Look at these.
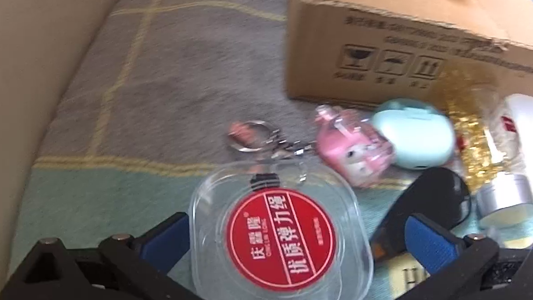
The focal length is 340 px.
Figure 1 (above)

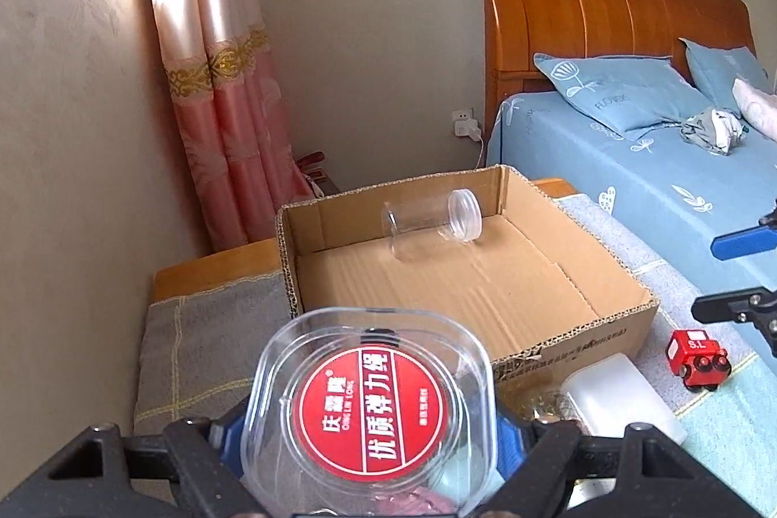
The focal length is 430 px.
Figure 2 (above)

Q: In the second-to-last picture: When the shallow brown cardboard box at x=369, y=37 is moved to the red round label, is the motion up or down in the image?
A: down
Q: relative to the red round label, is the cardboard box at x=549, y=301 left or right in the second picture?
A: right
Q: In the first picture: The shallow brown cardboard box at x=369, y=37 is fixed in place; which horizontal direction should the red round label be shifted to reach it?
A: right
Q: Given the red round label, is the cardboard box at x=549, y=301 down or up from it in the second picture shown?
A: up
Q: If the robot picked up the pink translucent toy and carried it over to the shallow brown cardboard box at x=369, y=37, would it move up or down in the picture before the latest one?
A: up
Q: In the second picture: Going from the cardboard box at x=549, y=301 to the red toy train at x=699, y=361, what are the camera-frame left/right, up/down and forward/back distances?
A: right: 10.8 cm / down: 4.8 cm / back: 8.6 cm
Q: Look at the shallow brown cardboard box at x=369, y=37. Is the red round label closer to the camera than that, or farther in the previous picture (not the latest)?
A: closer
